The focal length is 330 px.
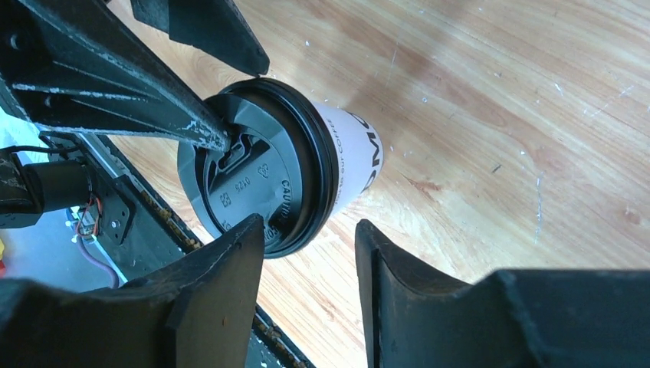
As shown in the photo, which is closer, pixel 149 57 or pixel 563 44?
pixel 149 57

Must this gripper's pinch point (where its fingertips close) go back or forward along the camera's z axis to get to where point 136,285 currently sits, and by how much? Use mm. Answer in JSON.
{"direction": "back", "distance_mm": 77}

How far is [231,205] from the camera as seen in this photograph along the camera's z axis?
0.165 meters

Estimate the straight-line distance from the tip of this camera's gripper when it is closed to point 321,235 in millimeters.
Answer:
137

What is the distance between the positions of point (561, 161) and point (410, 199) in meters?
0.094

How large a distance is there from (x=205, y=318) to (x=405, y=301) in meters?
0.048

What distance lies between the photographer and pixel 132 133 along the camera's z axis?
0.488ft

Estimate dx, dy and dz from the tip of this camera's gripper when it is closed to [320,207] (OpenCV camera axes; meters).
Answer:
(0.005, -0.006, 0.002)

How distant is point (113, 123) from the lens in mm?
146

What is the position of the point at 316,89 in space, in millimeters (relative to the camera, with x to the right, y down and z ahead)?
(-4, -74, 263)

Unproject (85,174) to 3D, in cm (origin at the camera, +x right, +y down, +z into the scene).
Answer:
(-31.5, -1.0, 43.5)

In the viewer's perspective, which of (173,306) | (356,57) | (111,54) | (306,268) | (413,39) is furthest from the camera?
(306,268)

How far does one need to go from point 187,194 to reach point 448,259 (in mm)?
179

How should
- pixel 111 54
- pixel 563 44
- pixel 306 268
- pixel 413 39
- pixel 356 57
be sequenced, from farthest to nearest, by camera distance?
pixel 306 268 > pixel 356 57 > pixel 413 39 > pixel 563 44 > pixel 111 54

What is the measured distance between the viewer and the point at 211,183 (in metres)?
0.168

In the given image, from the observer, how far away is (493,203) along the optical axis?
0.213 meters

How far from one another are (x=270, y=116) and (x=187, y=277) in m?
0.082

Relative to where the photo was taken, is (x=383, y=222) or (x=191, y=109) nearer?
(x=191, y=109)

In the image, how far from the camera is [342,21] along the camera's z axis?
24.3cm

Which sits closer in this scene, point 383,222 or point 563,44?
point 563,44

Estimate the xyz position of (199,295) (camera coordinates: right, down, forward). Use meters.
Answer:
(-0.028, 0.026, 0.074)

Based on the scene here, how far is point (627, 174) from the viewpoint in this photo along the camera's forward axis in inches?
7.00

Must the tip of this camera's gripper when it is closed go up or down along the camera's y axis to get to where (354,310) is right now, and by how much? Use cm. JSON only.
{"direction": "down", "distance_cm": 9.1}

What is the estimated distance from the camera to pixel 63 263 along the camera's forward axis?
544 millimetres

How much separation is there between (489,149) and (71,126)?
226 millimetres

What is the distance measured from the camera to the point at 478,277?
22.5 centimetres

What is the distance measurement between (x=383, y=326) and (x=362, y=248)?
0.135 ft
